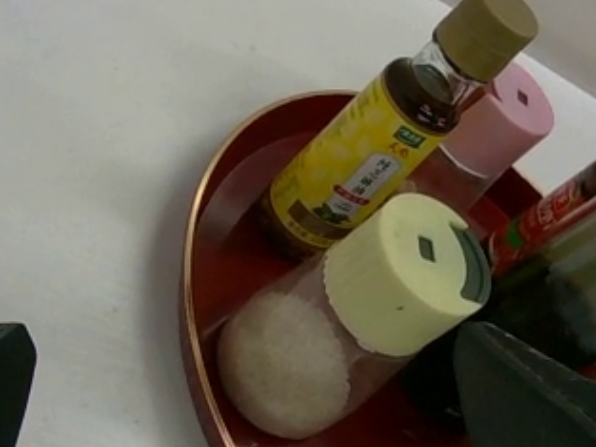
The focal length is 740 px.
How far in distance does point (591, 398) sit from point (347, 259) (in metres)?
0.149

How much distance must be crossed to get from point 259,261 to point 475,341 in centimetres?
21.7

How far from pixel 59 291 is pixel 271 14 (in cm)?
24.9

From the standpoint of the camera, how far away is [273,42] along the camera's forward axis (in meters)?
0.451

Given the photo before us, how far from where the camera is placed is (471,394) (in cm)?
14.0

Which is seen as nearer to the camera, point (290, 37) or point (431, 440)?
point (431, 440)

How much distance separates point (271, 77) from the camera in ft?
1.419

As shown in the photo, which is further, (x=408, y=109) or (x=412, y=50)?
(x=412, y=50)

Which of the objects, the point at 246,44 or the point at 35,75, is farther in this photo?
the point at 246,44

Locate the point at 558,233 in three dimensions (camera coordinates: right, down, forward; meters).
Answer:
(0.108, 0.004, 0.313)

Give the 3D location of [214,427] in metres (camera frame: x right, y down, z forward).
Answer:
(-0.031, 0.075, 0.270)

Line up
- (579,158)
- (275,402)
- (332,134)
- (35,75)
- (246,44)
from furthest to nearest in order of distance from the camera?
(579,158) > (246,44) > (35,75) > (332,134) > (275,402)

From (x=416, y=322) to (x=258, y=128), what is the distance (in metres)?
0.162

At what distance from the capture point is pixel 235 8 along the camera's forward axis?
0.449 metres

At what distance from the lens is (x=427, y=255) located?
0.242 meters

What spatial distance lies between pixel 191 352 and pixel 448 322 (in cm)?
9.9

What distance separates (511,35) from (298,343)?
0.131 m

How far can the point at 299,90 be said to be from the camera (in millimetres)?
440

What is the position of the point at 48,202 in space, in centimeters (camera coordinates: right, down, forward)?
(-10.5, -0.9, 30.7)

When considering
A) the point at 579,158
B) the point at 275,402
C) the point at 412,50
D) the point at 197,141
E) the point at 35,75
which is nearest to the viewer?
the point at 275,402

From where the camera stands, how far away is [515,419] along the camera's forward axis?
0.375 feet

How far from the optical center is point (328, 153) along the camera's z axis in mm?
316

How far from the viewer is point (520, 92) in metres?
0.339
